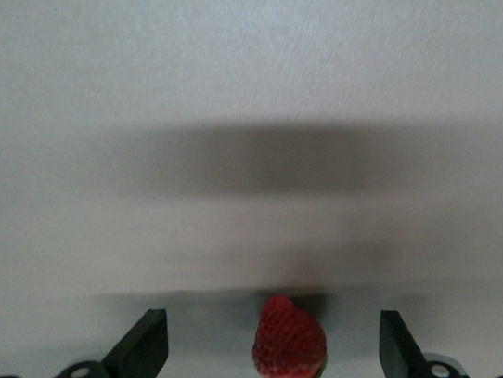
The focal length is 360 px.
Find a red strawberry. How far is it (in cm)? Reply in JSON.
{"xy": [290, 345], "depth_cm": 14.0}
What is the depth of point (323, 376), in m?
0.171
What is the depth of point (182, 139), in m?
0.143
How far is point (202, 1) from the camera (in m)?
0.131
